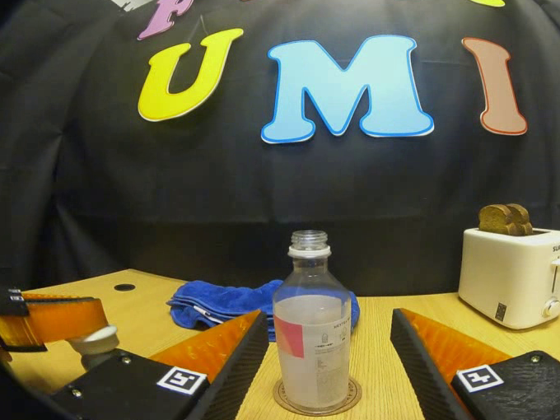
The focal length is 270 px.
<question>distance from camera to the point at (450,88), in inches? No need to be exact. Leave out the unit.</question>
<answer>16</answer>
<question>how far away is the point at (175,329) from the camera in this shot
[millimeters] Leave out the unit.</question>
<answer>365</answer>
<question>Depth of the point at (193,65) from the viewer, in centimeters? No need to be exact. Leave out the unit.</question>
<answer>60</answer>
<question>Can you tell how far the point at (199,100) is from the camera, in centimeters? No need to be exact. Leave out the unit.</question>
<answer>58</answer>
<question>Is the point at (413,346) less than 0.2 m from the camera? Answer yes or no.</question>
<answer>yes</answer>
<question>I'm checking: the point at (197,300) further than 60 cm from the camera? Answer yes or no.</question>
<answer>no</answer>
